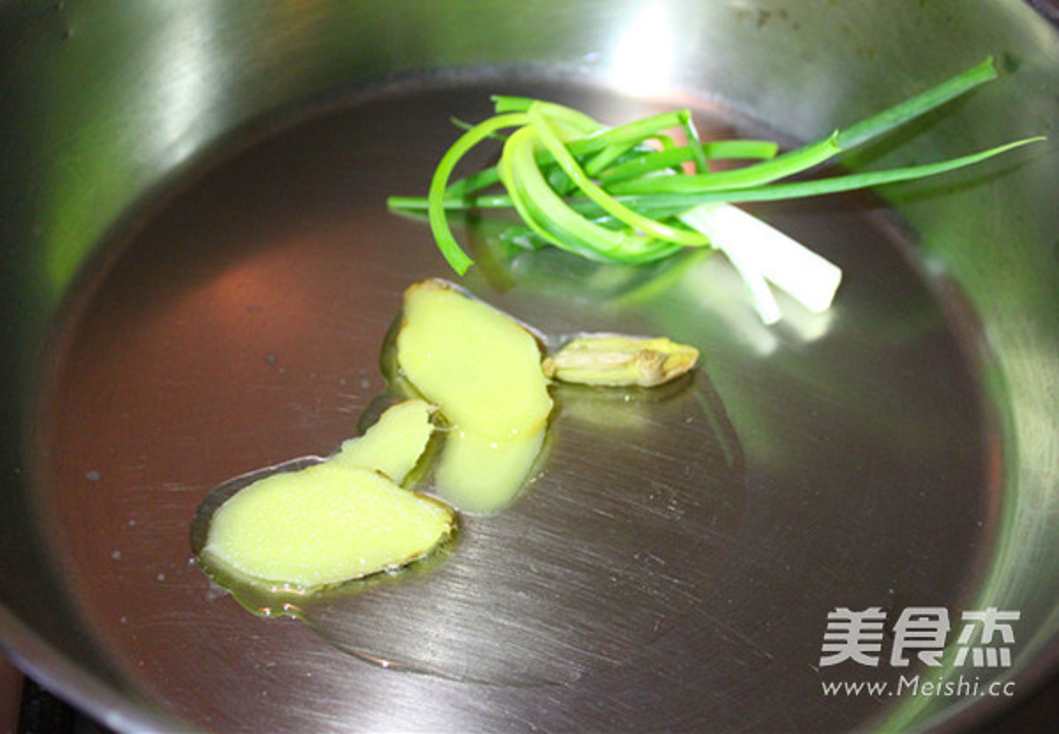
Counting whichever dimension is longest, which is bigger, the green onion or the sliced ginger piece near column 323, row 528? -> green onion
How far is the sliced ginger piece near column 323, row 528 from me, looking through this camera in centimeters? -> 34.8
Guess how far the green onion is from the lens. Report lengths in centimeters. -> 39.6
